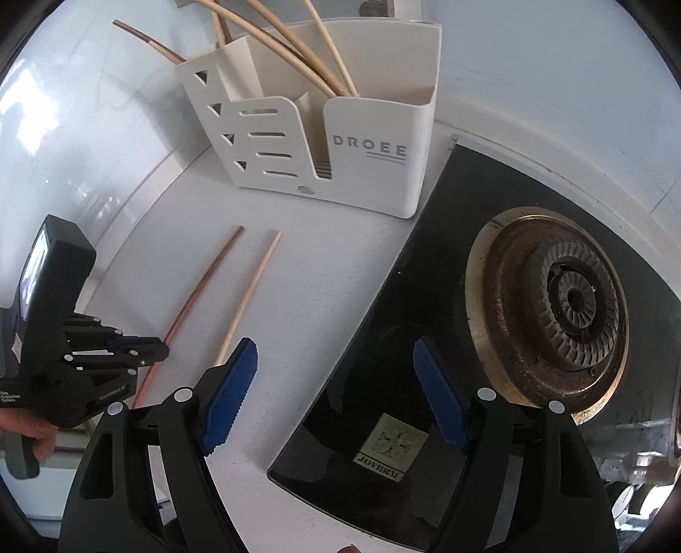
What's the depth of the cream plastic utensil holder at (374, 141) in this frame?
=> 165 millimeters
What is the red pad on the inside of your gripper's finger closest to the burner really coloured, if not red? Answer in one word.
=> Blue
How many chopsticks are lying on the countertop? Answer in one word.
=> Two
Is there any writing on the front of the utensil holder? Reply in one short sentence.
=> Yes, there is writing on its front.
